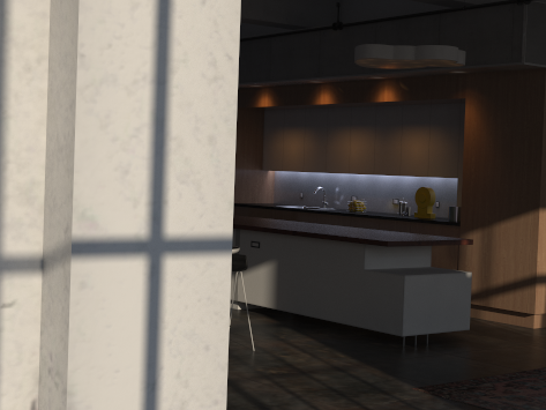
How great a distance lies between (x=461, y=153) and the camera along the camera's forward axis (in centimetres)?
1219

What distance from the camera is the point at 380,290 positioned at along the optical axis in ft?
31.0

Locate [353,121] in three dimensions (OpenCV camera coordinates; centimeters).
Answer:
(108, -111, 1370)

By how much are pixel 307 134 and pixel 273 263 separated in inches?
161

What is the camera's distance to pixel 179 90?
223 cm

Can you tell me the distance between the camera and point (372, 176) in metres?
13.8

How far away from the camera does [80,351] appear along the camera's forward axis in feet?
6.94

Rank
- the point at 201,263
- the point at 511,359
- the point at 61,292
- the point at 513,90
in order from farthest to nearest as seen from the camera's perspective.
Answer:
1. the point at 513,90
2. the point at 511,359
3. the point at 201,263
4. the point at 61,292

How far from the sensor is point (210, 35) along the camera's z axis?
227 centimetres

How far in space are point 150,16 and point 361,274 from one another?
762 cm

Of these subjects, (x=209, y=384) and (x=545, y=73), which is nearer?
(x=209, y=384)

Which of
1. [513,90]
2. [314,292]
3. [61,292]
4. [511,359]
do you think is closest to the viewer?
[61,292]

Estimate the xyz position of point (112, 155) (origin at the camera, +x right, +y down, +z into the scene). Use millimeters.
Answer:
(-336, -104, 2137)

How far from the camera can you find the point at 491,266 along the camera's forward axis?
1111cm

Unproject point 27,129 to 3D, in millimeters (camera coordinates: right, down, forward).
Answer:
(-521, -159, 2162)

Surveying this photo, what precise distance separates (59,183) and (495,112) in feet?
30.9

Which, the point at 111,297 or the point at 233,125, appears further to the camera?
the point at 233,125

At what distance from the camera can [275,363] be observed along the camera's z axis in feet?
27.3

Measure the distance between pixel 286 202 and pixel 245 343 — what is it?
6.19m

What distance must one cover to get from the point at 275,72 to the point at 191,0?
1122cm

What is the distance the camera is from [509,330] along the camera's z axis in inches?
414

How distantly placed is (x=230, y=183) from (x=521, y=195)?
29.2ft

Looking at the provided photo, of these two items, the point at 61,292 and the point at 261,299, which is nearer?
the point at 61,292
